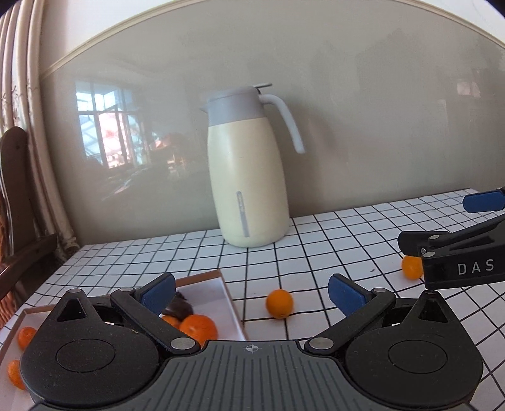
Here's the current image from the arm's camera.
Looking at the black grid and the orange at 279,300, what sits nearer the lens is the orange.
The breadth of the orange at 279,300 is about 31 millimeters.
